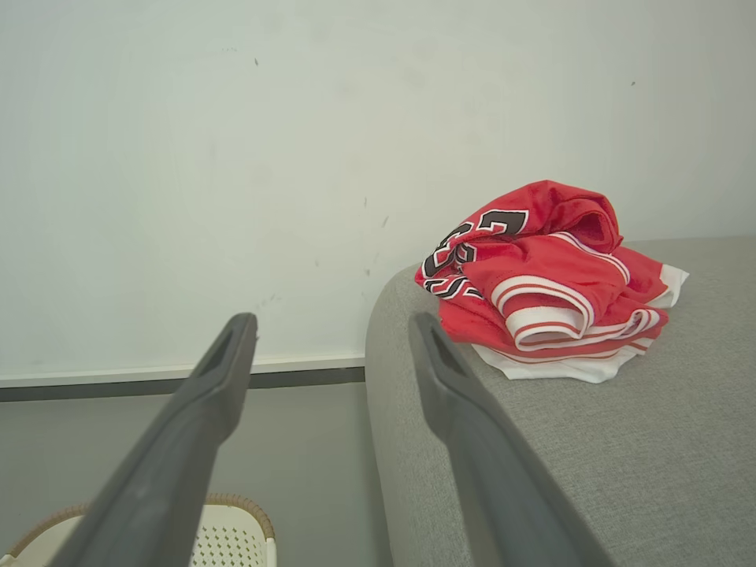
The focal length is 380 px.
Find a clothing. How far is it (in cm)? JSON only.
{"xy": [557, 298], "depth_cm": 27.4}
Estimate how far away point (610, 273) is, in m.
0.290
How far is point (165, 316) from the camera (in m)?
0.714
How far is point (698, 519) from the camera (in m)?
0.193
